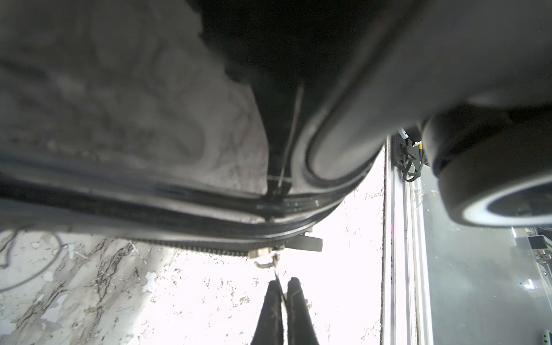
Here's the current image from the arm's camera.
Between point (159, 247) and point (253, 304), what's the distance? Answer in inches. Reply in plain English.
The distance of point (159, 247) from point (253, 304) is about 4.2 in.
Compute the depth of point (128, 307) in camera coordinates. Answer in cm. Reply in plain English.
In camera coordinates, point (128, 307) has a depth of 15.8 cm.
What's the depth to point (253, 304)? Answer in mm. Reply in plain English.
In camera coordinates, point (253, 304) has a depth of 198 mm.
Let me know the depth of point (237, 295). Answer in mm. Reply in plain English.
Along the camera's viewing axis, point (237, 295) is 195 mm out.
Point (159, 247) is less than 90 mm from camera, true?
no
